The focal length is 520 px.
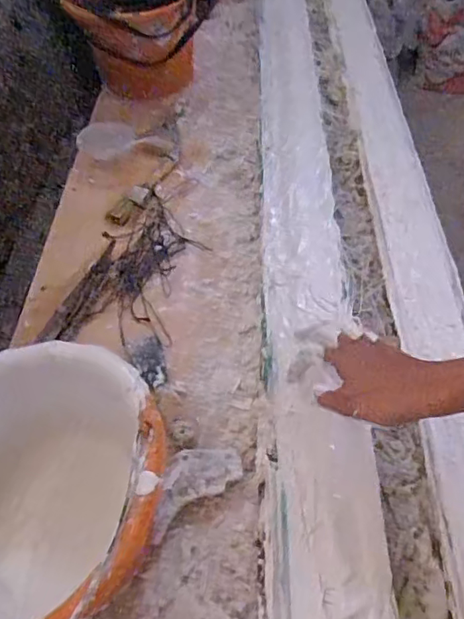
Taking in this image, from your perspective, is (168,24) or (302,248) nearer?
(302,248)

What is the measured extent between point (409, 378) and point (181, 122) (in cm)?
76.2

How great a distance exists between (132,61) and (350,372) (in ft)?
2.77

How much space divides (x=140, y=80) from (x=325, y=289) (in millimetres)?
704

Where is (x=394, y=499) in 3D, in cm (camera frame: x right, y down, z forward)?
(17.6, 20.4, 57.2)

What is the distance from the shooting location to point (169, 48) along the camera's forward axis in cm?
100.3

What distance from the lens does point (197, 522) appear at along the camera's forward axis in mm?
581

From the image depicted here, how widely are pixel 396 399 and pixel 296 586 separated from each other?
190 mm

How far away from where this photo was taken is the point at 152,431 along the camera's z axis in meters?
0.44

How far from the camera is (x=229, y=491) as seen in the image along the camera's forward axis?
59.5 cm

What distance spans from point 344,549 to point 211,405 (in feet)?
0.77

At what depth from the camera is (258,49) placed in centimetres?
115.3

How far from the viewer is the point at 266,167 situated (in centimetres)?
84.4

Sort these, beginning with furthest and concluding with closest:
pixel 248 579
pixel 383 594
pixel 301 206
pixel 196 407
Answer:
1. pixel 301 206
2. pixel 196 407
3. pixel 248 579
4. pixel 383 594

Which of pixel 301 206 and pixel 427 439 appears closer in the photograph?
pixel 427 439

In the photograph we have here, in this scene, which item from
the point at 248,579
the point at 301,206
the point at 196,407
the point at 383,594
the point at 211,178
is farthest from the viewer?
the point at 211,178

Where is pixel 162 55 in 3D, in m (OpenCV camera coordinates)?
(-0.139, -0.510, 1.017)

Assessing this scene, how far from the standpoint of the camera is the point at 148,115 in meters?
0.99

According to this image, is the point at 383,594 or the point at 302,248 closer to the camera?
the point at 383,594

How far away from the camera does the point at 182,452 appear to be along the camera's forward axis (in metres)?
0.61

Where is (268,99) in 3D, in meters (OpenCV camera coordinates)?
(0.068, -0.397, 0.951)

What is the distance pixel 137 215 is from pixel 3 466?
1.504 feet

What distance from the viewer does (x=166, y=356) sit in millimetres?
708
